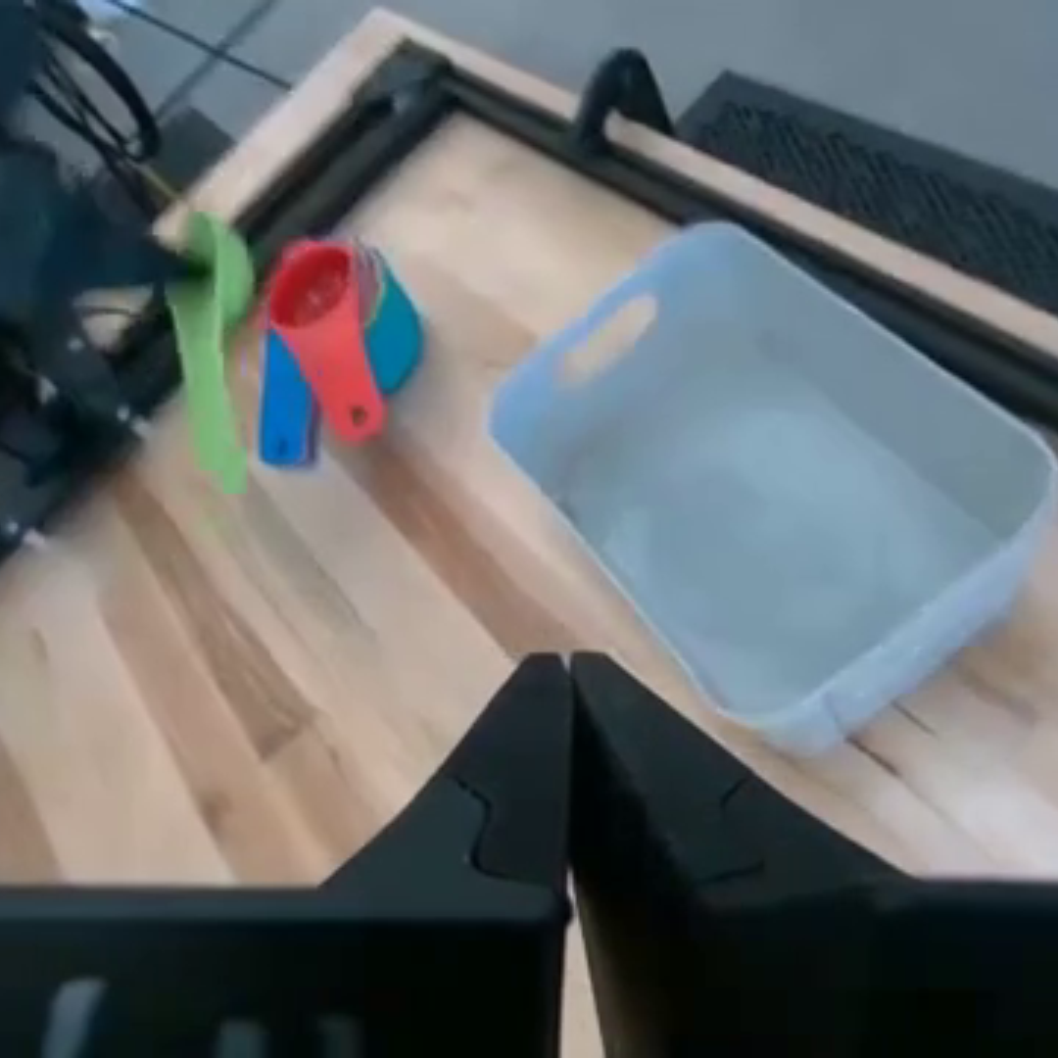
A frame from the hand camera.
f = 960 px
Query: Let me know the depth of the basket at pixel (783, 512). Reply in plain English.
Result: Relative to the camera, the basket at pixel (783, 512) sits at a depth of 420 millimeters.
Query: In the real world, how wide is the basket at pixel (783, 512)? Reply in plain English.
Result: The width of the basket at pixel (783, 512) is 203 millimeters.
